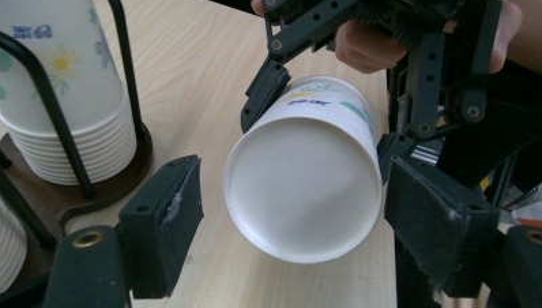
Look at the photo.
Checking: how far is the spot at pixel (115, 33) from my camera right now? About 35.7 centimetres.
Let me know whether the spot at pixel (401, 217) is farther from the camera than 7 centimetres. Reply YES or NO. YES.
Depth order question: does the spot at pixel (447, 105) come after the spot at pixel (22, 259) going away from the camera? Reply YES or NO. NO.
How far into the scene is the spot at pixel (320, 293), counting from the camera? About 20.6 centimetres.
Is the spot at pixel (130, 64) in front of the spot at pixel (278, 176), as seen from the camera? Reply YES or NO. NO.
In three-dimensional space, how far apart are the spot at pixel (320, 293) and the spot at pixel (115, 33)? About 36.6 centimetres.
